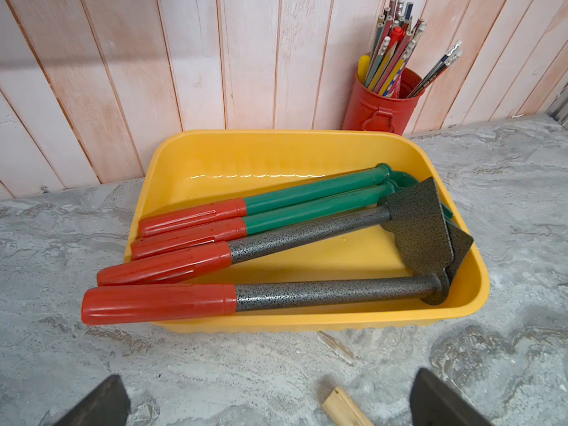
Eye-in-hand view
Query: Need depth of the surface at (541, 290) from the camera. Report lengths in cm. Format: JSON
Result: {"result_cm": 36.8}
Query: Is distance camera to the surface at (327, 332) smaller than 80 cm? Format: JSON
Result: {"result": true}
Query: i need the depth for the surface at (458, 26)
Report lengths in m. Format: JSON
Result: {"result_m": 0.436}
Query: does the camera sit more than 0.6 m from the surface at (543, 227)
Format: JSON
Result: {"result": false}
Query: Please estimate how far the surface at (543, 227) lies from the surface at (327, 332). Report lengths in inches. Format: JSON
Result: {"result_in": 14.0}
